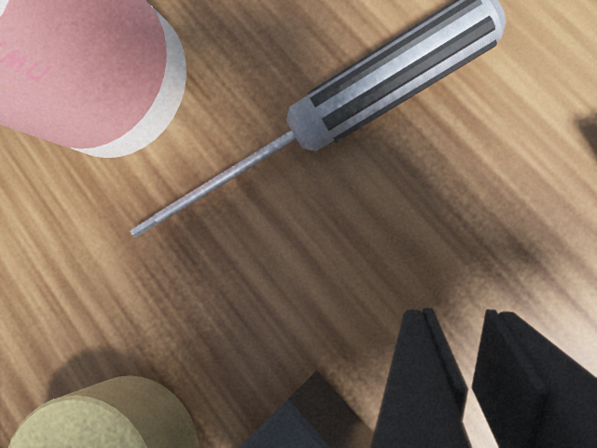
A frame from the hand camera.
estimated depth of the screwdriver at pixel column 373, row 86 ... 150 millimeters
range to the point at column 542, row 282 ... 150 millimeters
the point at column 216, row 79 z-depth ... 181 millimeters
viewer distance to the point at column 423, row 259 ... 159 millimeters
